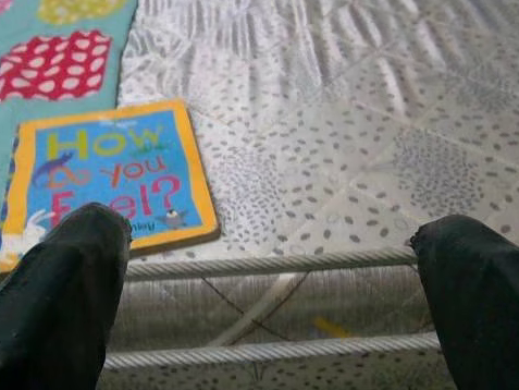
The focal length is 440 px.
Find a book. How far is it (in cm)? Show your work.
Location: (100, 183)
Opposite edges: (5, 199), (202, 167)
Span in the image = sqrt((202 - 5)^2 + (199 - 167)^2) = 200 px
True span: about 17.2 cm
Distance from the camera = focal length * true span / span in the image = 440 * 17.2 / 200 = 37.8 cm
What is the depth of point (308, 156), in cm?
40.0
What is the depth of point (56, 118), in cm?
45.8
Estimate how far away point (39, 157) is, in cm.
41.4
